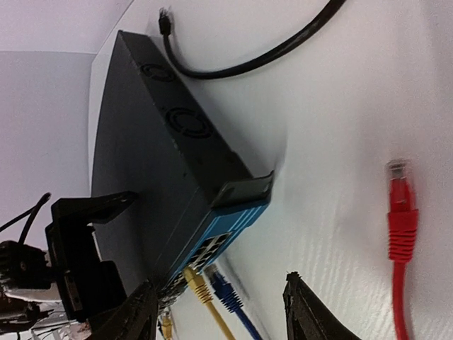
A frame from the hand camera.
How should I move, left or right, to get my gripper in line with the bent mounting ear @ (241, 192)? right
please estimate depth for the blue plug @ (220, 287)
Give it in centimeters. 17.9
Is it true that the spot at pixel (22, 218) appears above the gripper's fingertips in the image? yes
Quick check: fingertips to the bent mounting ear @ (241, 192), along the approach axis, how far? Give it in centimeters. 5.1
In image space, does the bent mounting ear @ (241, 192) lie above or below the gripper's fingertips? above
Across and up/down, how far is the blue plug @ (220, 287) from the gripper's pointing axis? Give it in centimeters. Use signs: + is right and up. 0.1, -7.5
